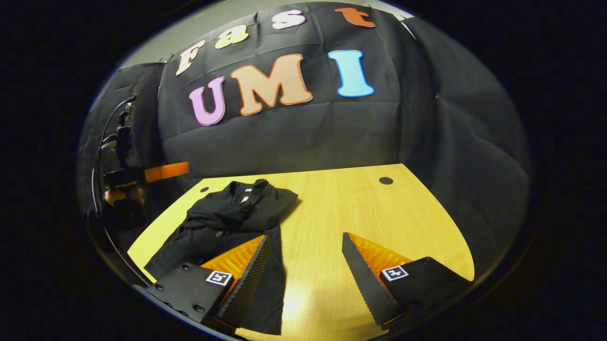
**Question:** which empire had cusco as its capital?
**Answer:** the inca empire

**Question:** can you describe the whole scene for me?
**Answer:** a fisheye view shows a light wooden table with a dark garment lying on its left side, and two gripper fingers reaching in from the bottom. behind the table hangs a dark cloth with colorful letters spelling "fast umi".

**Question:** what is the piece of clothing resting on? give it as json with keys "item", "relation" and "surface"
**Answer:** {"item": "black garment", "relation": "on", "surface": "wooden table"}

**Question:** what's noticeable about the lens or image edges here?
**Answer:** strong fisheye distortion with dark edges

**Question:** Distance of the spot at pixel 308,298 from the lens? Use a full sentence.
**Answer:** The depth of the spot at pixel 308,298 is 20.3 centimeters.

